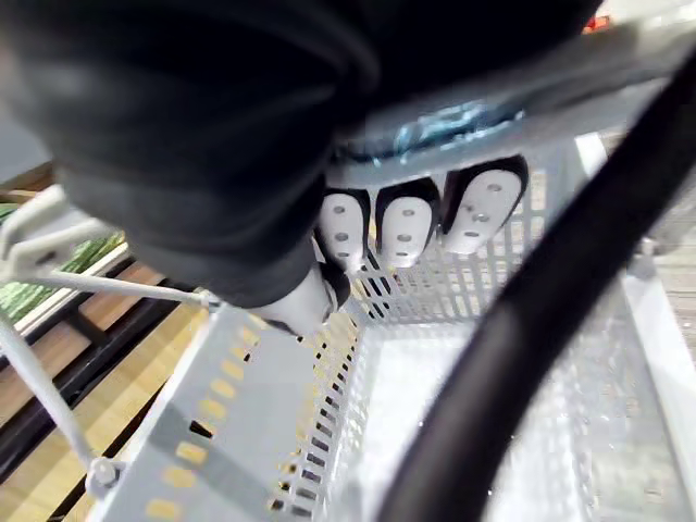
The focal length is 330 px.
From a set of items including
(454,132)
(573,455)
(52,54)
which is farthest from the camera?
(573,455)

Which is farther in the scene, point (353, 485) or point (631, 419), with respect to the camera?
point (353, 485)

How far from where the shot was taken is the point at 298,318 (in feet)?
0.34

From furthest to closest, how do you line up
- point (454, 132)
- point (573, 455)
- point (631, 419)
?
point (573, 455)
point (631, 419)
point (454, 132)

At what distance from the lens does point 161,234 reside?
0.06 meters

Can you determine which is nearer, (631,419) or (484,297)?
(631,419)

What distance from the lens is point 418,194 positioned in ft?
0.30

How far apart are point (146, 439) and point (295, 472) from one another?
14.0 cm

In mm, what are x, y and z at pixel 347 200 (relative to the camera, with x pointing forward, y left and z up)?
(90, -2, 20)

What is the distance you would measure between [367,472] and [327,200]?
30.5 cm

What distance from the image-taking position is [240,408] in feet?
0.78

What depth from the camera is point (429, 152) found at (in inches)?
2.55

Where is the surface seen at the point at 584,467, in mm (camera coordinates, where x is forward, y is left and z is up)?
(242, -182, -144)

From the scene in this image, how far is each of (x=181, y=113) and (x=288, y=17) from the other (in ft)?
0.06

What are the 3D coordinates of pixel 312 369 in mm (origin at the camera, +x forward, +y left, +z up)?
(322, 26, -94)

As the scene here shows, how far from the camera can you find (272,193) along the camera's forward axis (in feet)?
0.20

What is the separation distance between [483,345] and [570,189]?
0.23 metres

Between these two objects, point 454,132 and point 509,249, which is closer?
point 454,132

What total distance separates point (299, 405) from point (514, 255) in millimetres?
226

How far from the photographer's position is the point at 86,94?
4.2 cm

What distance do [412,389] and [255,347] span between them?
0.18 metres

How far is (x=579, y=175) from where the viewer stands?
191mm

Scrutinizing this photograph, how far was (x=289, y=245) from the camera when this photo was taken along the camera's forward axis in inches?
2.88
